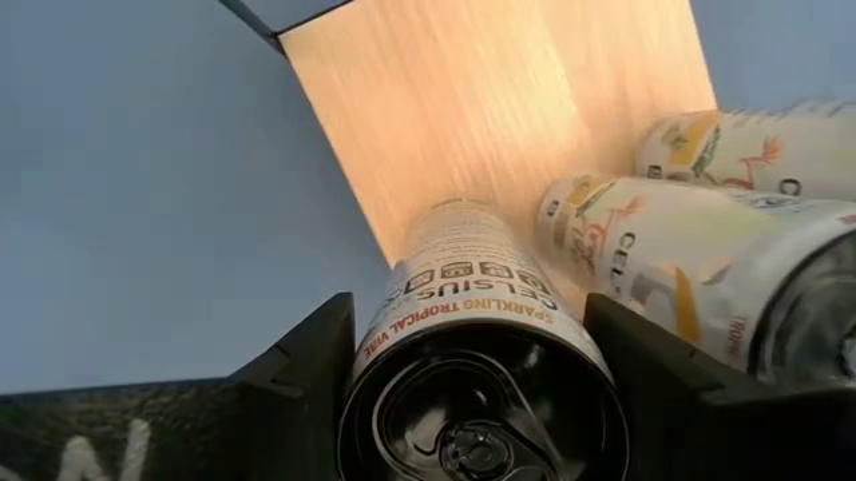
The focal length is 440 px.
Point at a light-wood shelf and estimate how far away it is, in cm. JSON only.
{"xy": [495, 108], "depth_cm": 22.0}
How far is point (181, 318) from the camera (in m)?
0.266
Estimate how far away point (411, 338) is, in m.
0.078
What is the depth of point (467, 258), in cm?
10.9
